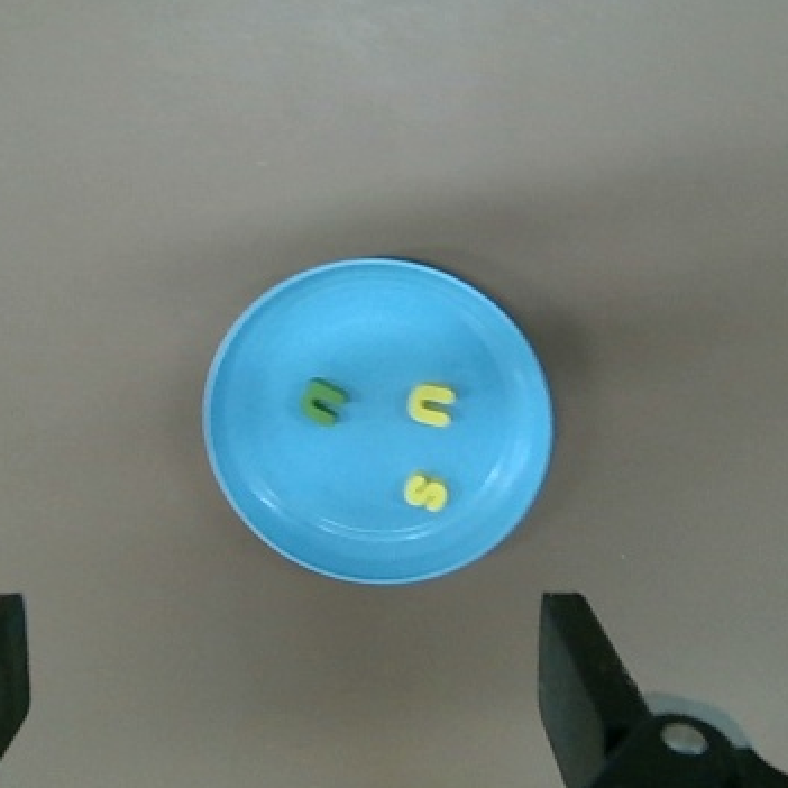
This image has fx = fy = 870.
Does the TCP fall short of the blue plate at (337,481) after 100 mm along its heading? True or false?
true
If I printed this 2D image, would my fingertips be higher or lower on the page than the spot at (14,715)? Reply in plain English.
The fingertips are higher in the 2D image.
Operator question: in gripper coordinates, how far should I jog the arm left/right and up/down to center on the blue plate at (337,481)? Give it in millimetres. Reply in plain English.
In the end effector's frame, pointing the fingers straight at the blue plate at (337,481) calls for a shift of 7 mm to the right and 88 mm down.
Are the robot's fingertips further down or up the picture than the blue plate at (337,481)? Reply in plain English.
The robot's fingertips are further down in the picture.
